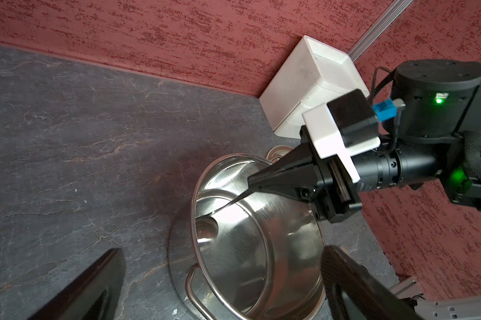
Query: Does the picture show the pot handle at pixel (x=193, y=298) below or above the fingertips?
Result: The pot handle at pixel (x=193, y=298) appears below the fingertips in the picture.
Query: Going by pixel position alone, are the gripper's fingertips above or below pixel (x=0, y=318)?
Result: The gripper's fingertips appear above pixel (x=0, y=318) in the 2D image.
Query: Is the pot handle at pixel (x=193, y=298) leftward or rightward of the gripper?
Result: That's left.
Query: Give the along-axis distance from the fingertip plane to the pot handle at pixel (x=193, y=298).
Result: 7.1 centimetres.
